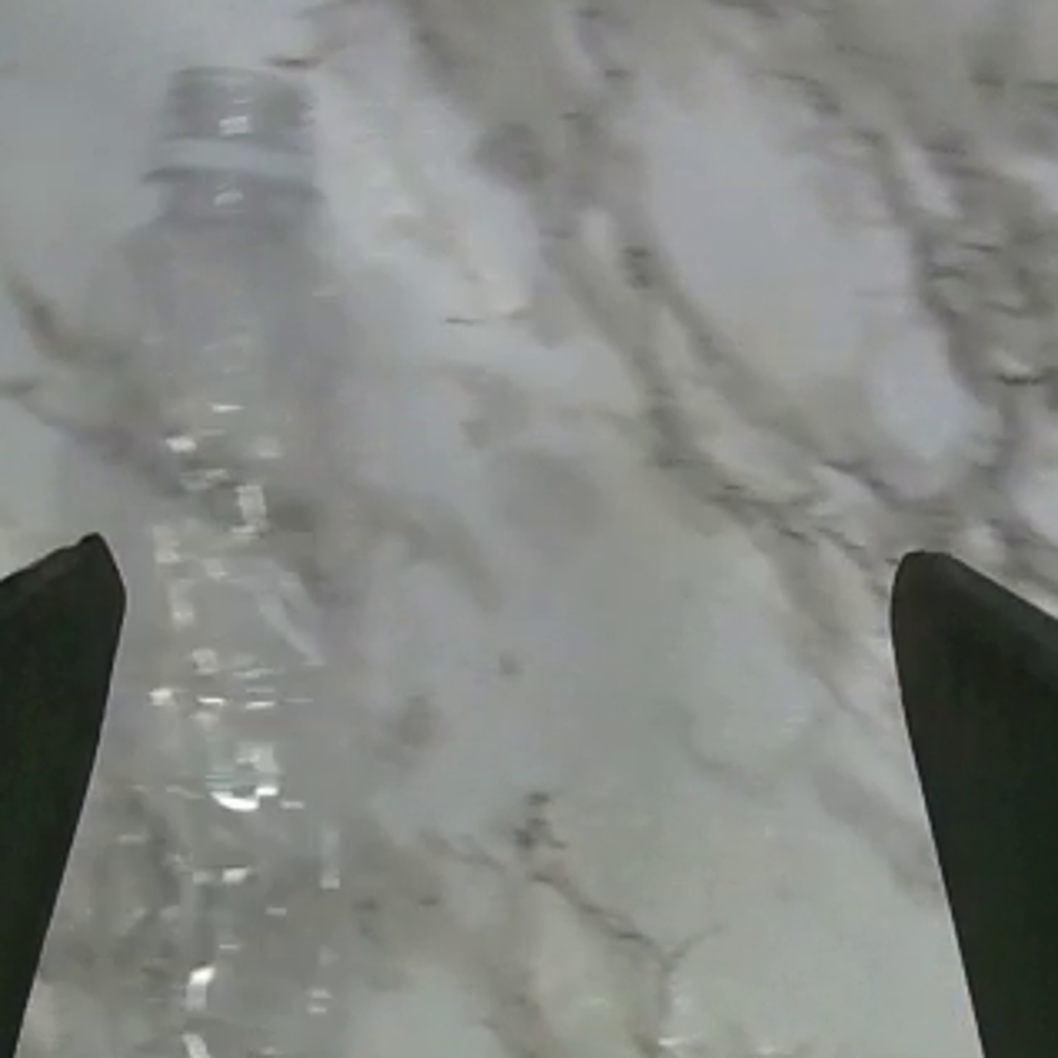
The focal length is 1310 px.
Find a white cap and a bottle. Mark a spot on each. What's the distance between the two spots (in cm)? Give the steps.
White cap: pixel (237, 124), depth ≈ 28.7 cm
Bottle: pixel (194, 966), depth ≈ 30.0 cm
Gap in the image plane ≈ 19.2 cm
Depth gap = 30.0 − 28.7 = 1.3 cm
Distance = √(gap in the image plane² + depth gap²) = √(19.2² + 1.3²) = 19.2 cm
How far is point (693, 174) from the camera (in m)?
0.302
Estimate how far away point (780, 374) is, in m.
0.308
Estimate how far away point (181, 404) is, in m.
0.290
